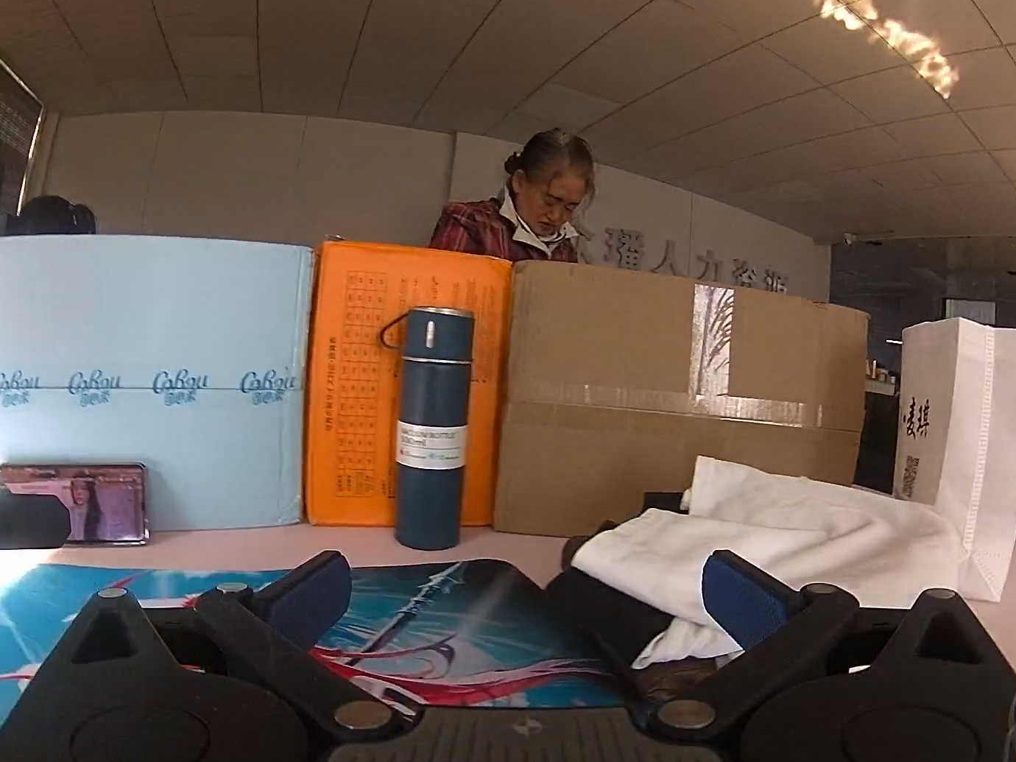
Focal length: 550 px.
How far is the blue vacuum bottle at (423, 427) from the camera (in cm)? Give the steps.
Physical span: about 6.3 cm
Opposite edges: (398, 426), (466, 430)
Span in pixels = sqrt((466 - 398)^2 + (430 - 426)^2) = 68 px
Distance = focal length * physical span / span in pixels = 550 * 6.3 / 68 = 51.0 cm
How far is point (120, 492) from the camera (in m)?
0.399
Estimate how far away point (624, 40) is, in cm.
239.6
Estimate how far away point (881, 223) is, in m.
4.344
